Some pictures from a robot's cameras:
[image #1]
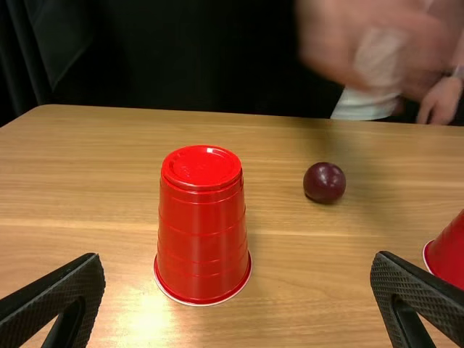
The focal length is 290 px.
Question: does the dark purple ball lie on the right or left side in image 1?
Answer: Right.

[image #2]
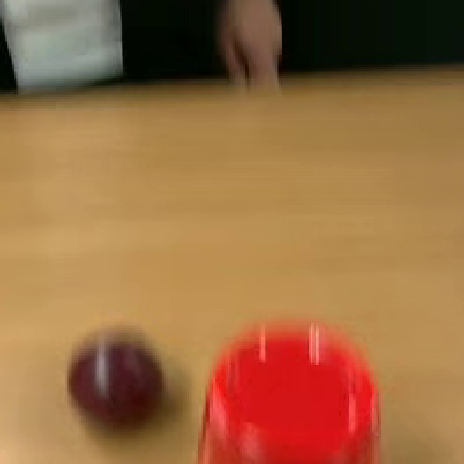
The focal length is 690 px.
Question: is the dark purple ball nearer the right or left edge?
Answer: Left.

